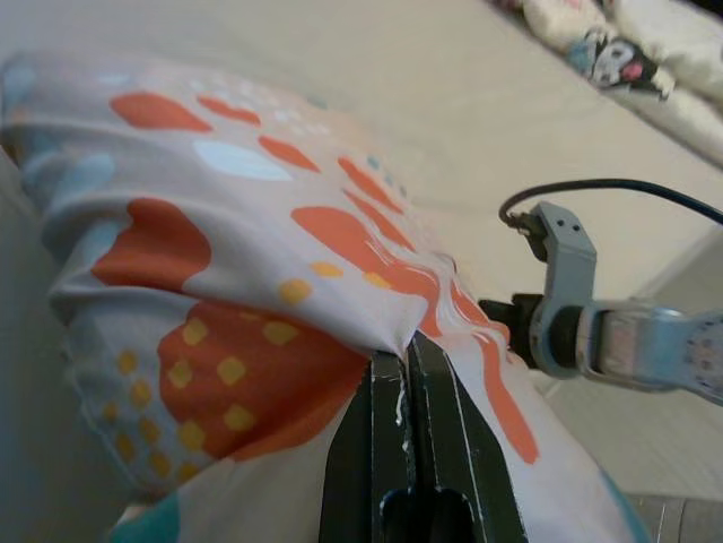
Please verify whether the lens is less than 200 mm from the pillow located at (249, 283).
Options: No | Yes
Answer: Yes
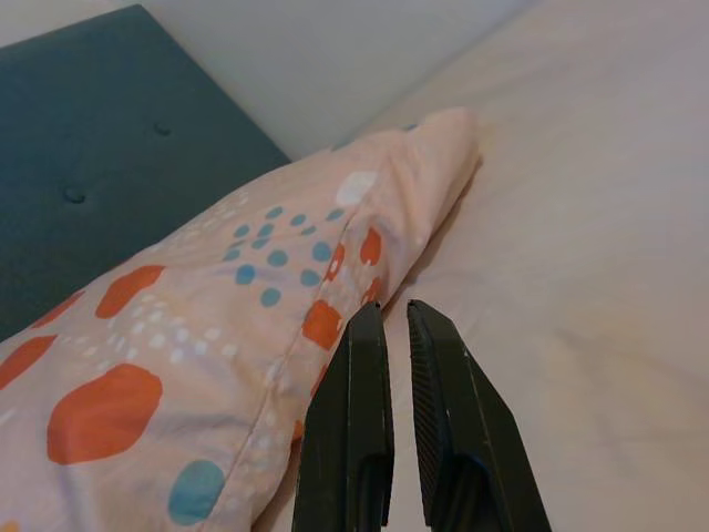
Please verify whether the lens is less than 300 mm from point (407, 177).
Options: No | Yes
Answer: No
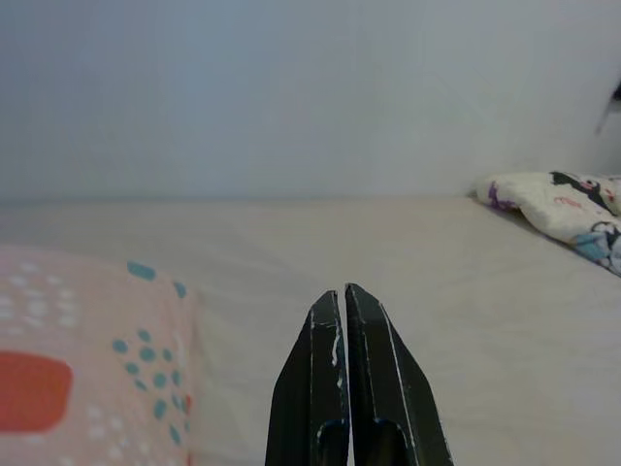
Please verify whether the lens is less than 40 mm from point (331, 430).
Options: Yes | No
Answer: No
